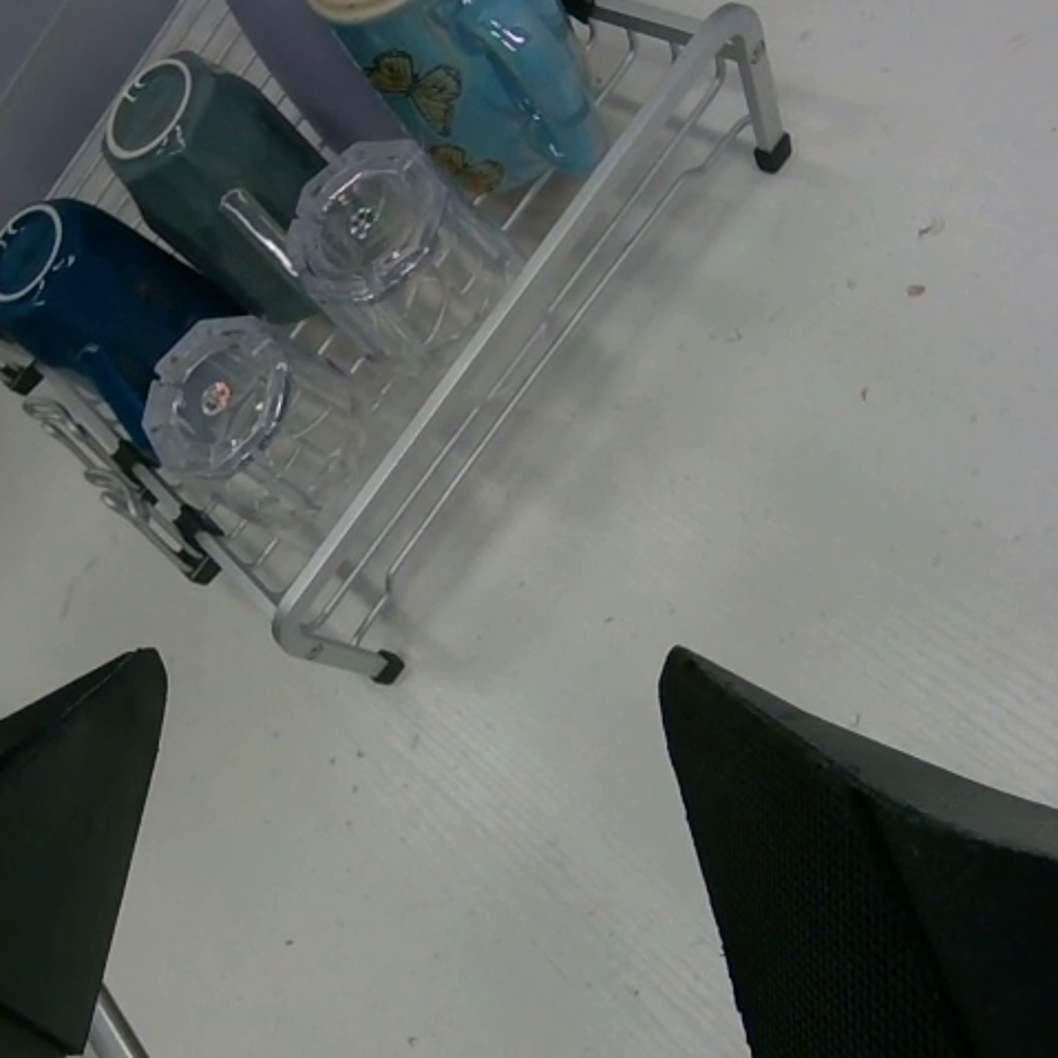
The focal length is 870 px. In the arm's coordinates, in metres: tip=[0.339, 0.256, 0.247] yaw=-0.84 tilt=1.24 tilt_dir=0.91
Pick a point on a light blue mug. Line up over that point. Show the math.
Light blue mug: pixel (482, 76)
Spot straight below the gripper: (685, 746)
Error right in the image ≈ -0.028 m
Error up in the image ≈ 0.244 m
Image right, in the arm's axes = (cos(yaw), sin(yaw)) = (cos(-0.84), sin(-0.84)) = (0.667, -0.745)
Image up, in the arm's axes = (-sin(yaw), cos(yaw)) = (0.745, 0.667)
Move = error right * image right + error up * image up = -0.028 * (0.667, -0.745) + 0.244 * (0.745, 0.667) = (0.163, 0.184) m
Goal = tip + move = (0.339, 0.256) + (0.163, 0.184) = (0.502, 0.440) m
Distance to move = sqrt(0.163^2 + 0.184^2) = 0.246 m
Already lined up (within 0.02 m)? 0.246 >= 0.02, so no
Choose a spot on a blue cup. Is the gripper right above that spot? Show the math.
Blue cup: pixel (85, 294)
Spot straight below the gripper: (685, 746)
Error right in the image ≈ -0.201 m
Error up in the image ≈ 0.184 m
Image right, in the arm's axes = (cos(yaw), sin(yaw)) = (cos(-0.84), sin(-0.84)) = (0.667, -0.745)
Image up, in the arm's axes = (-sin(yaw), cos(yaw)) = (0.745, 0.667)
Move = error right * image right + error up * image up = -0.201 * (0.667, -0.745) + 0.184 * (0.745, 0.667) = (0.003, 0.272) m
Goal = tip + move = (0.339, 0.256) + (0.003, 0.272) = (0.342, 0.528) m
Distance to move = sqrt(0.003^2 + 0.272^2) = 0.272 m
Lined up (within 0.02 m)? 0.272 >= 0.02, so no
